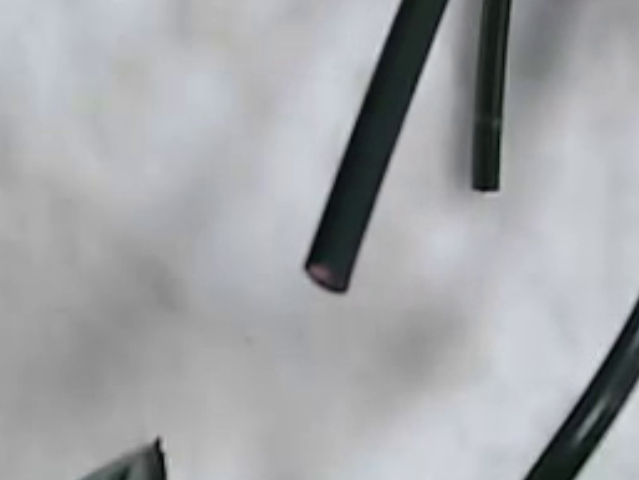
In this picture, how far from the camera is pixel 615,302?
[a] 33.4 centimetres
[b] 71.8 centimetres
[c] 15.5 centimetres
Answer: [c]
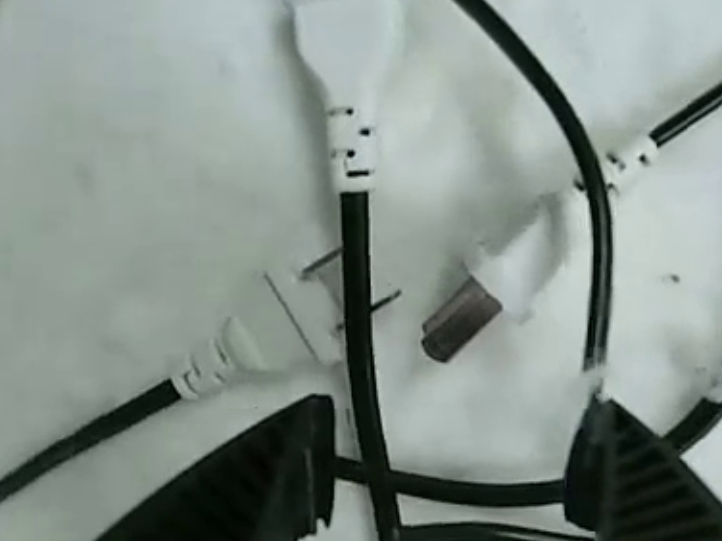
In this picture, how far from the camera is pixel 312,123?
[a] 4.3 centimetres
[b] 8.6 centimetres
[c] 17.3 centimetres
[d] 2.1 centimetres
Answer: [c]
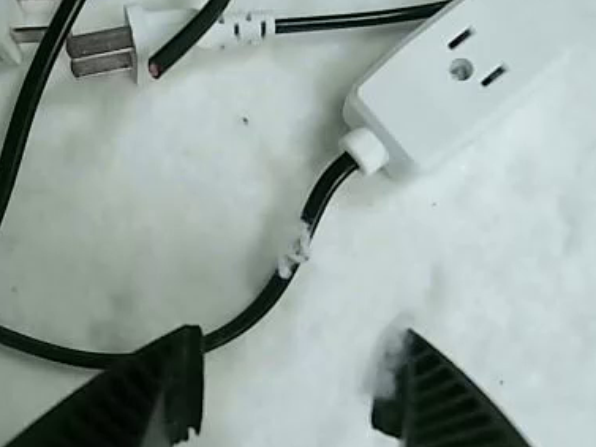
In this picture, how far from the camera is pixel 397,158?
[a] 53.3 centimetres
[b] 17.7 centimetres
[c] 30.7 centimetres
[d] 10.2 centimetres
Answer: [b]
